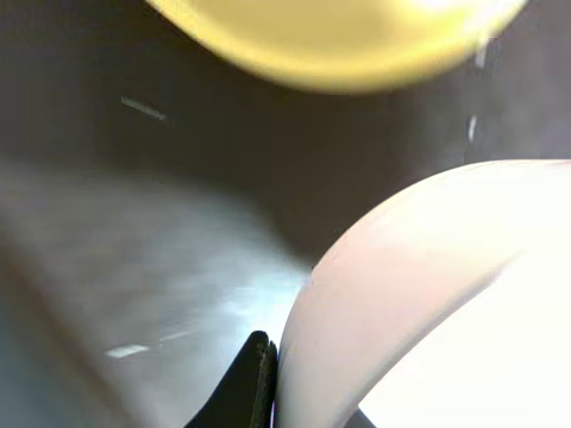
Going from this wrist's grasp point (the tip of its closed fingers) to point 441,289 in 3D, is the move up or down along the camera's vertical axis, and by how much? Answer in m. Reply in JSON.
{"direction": "up", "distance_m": 0.022}

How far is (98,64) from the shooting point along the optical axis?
150 mm

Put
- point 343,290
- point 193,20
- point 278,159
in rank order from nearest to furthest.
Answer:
point 343,290 < point 193,20 < point 278,159

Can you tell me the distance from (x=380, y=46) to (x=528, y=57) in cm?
7.1

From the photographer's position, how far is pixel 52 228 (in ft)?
0.521

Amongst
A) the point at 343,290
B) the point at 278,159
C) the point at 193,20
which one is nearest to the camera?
the point at 343,290

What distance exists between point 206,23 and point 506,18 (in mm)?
129

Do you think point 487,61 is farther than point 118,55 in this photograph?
Yes

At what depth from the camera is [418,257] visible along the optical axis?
7.1 cm

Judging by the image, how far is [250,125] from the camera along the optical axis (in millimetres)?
162

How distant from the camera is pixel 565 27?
0.567ft

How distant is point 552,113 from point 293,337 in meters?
0.171

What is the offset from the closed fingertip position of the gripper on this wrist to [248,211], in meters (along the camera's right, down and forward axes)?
(-0.013, -0.035, 0.074)

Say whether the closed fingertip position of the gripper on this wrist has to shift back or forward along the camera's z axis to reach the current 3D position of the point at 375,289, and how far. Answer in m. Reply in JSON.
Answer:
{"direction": "back", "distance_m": 0.023}

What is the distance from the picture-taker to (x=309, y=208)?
17.3 cm

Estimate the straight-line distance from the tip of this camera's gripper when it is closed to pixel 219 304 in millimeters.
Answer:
85

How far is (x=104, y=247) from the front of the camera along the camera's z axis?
0.535 ft

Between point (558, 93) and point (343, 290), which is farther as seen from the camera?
point (558, 93)

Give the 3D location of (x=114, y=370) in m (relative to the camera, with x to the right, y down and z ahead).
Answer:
(-0.078, 0.071, 0.172)

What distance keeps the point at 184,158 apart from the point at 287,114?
47mm

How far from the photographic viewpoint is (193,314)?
0.174m

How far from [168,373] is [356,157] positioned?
131mm

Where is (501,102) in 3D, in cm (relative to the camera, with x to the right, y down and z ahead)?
(9.7, -5.0, 17.6)

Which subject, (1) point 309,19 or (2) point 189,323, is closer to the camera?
(1) point 309,19

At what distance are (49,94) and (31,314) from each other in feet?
0.296

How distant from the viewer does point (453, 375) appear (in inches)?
4.58

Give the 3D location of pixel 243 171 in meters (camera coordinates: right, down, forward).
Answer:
(-0.018, -0.018, 0.166)
